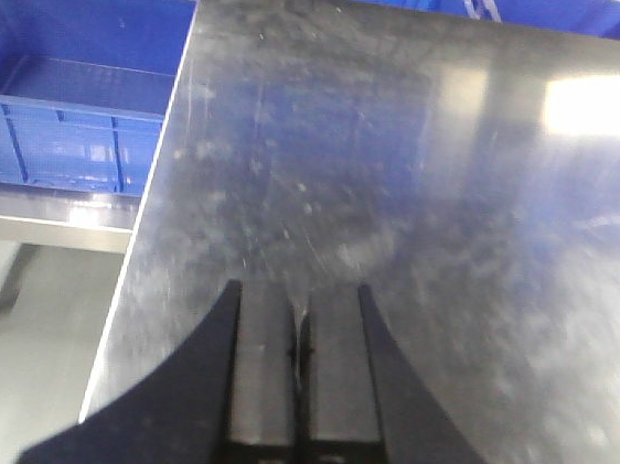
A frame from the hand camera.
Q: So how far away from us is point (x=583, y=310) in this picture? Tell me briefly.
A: Measured from the camera, point (x=583, y=310) is 32.2cm away.
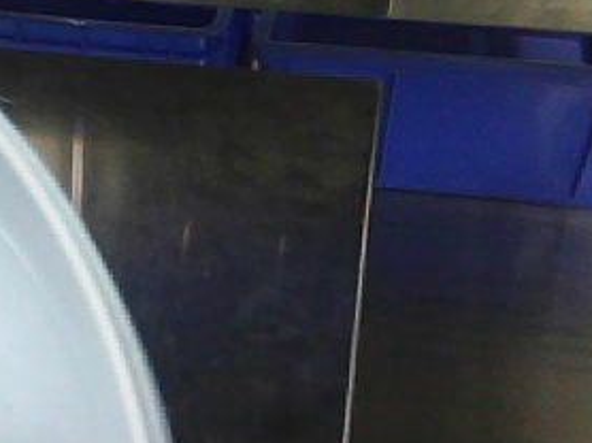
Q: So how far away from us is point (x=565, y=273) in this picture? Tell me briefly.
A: Measured from the camera, point (x=565, y=273) is 106.8cm away.
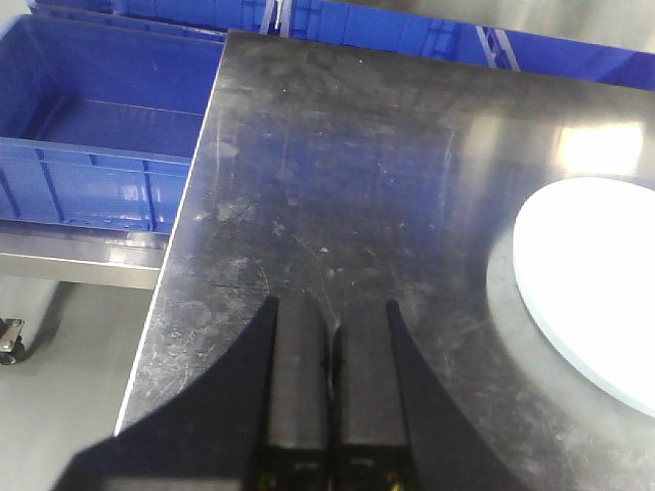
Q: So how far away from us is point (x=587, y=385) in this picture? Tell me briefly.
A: Measured from the camera, point (x=587, y=385) is 28.0cm away.
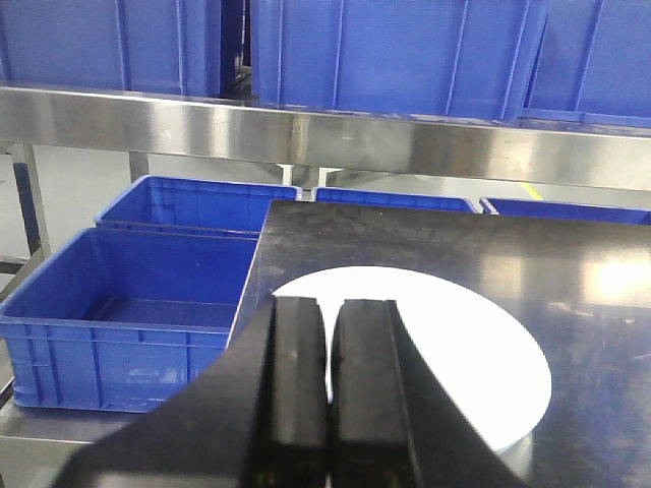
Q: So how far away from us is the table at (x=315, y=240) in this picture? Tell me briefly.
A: Measured from the camera, the table at (x=315, y=240) is 49.1cm away.
